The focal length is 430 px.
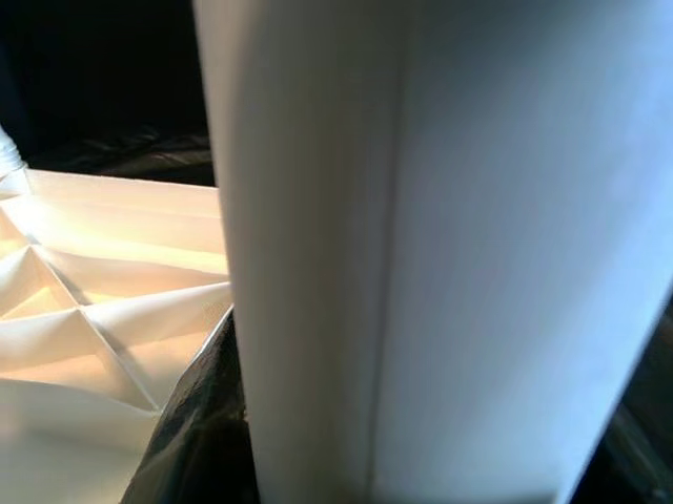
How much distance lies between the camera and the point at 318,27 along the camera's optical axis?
0.040 meters

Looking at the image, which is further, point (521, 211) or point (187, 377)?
point (187, 377)

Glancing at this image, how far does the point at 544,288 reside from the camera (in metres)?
0.048

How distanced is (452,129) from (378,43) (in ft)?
0.035

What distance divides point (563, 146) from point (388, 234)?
1.9 cm

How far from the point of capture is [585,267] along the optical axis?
0.158 ft

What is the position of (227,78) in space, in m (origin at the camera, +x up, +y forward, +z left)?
(0.019, 0.049, 0.013)

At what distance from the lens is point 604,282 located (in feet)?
0.163

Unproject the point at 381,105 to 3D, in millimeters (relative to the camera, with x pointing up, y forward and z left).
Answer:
(14, 41, -4)

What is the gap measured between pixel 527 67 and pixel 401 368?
0.114 feet

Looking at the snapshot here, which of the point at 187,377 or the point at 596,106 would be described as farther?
the point at 187,377

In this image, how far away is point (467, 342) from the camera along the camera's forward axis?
0.049m

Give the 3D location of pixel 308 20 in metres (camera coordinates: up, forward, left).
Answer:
(0.022, 0.040, 0.003)

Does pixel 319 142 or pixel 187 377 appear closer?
pixel 319 142

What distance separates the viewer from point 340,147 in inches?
1.70

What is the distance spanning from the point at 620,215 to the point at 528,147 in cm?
1.5

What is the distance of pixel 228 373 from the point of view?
0.212 feet

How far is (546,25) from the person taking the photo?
1.53 inches

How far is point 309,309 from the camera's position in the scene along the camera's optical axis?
51 mm

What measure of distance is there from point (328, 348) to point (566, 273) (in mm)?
29
